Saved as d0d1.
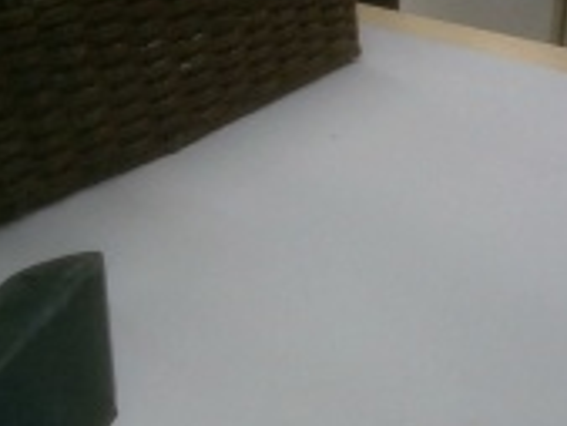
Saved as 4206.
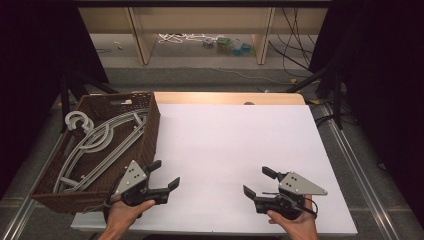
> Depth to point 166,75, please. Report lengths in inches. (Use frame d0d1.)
17.1
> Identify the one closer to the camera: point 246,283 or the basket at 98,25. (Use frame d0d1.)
point 246,283
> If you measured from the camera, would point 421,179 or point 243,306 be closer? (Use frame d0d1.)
point 243,306
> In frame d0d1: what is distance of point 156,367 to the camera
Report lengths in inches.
11.5
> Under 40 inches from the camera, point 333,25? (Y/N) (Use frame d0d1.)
Y
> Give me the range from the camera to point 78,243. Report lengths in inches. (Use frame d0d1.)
14.8
